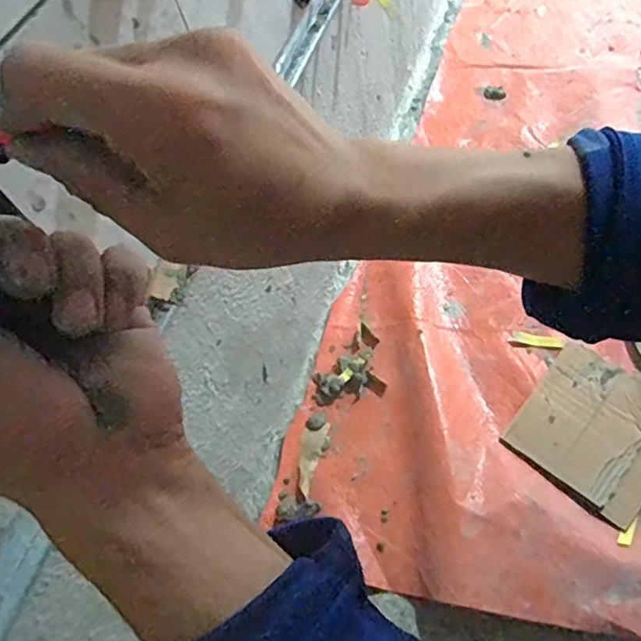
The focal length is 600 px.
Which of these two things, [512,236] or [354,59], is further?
[354,59]

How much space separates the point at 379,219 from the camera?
21.5 centimetres

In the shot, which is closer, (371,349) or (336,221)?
(336,221)

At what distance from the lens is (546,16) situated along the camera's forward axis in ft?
3.238

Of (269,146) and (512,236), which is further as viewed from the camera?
(512,236)

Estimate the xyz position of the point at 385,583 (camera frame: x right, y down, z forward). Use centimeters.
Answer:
(6.7, 25.2, 60.4)

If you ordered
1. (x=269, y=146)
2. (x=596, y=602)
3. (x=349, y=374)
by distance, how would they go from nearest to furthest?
(x=269, y=146), (x=596, y=602), (x=349, y=374)

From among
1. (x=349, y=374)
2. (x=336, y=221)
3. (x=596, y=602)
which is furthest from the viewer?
(x=349, y=374)

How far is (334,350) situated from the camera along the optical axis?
2.418 ft

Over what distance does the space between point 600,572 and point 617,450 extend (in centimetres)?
12.0

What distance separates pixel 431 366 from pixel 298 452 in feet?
0.574

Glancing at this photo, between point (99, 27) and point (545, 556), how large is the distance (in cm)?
56.0

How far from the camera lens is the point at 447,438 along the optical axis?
637 millimetres

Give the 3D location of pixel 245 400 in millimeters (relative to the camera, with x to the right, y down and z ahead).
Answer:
(-66, 72, 590)

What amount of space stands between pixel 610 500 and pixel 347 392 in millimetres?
301

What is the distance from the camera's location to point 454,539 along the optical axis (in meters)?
0.588

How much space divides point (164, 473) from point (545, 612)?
0.468 metres

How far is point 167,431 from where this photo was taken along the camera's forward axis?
235 millimetres

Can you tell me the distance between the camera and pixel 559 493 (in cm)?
60.3

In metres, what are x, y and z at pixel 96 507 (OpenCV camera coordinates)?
(-0.072, 0.060, 0.219)

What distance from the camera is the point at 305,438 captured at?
2.264ft

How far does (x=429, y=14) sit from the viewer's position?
0.955 meters

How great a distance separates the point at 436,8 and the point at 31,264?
98.1 cm
